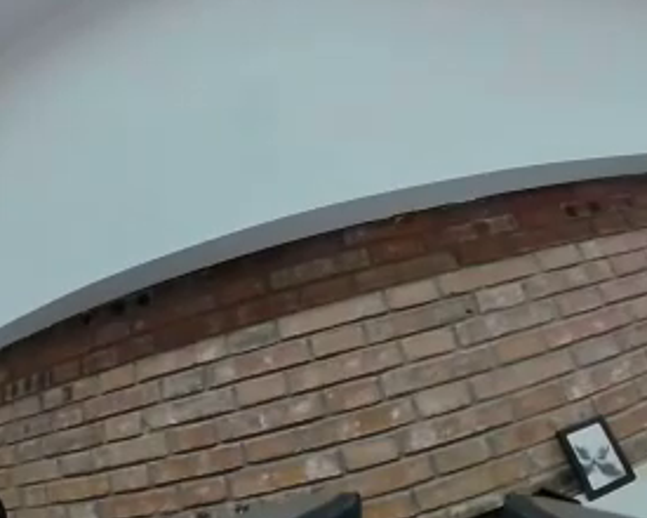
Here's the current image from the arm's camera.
pixel column 372, row 140 range from camera - 76 cm
more remote of pixel column 135, row 100 and pixel column 267, row 104 - pixel column 135, row 100
more distant: pixel column 316, row 78 or pixel column 215, row 363 - pixel column 316, row 78
